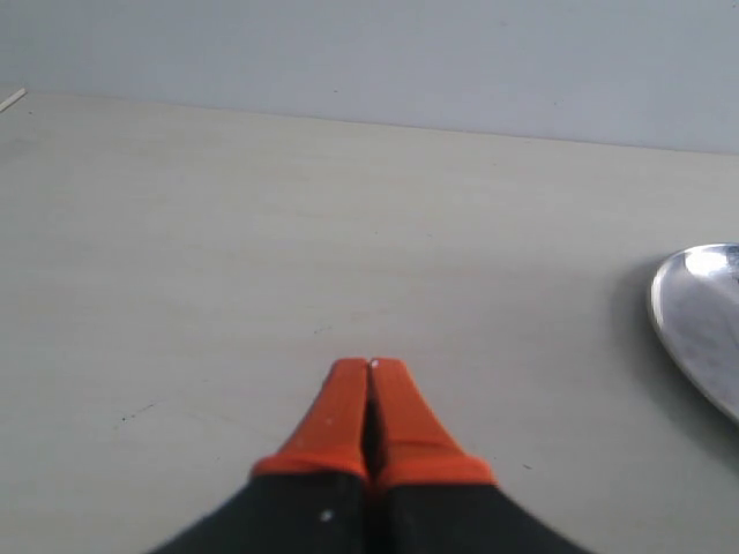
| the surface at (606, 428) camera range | 336 millimeters. |
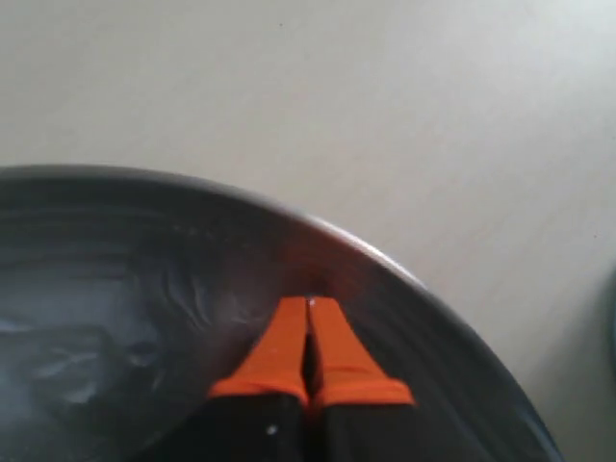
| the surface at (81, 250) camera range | 117 millimeters. |
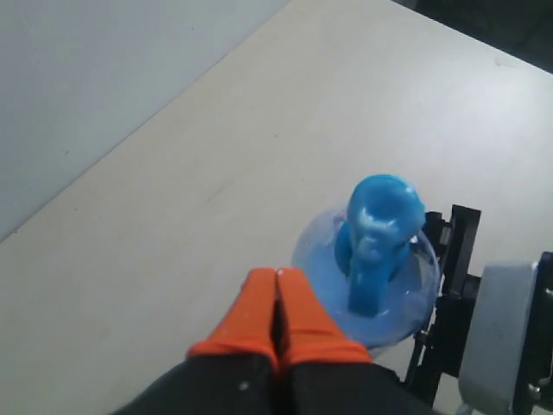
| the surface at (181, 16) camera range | 498 millimeters. |
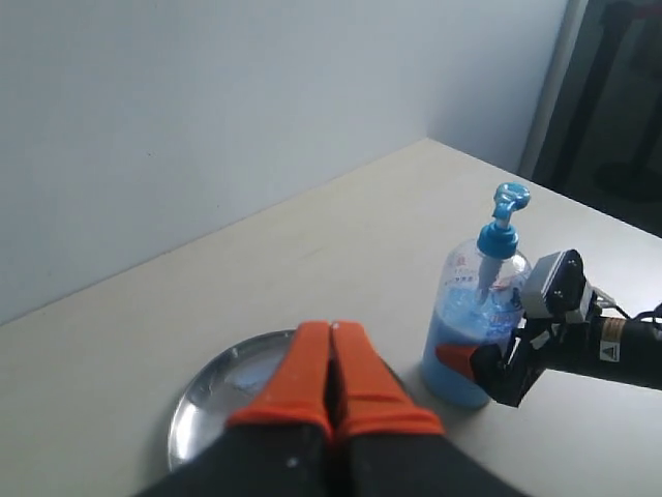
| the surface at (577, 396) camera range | 589 millimeters. |
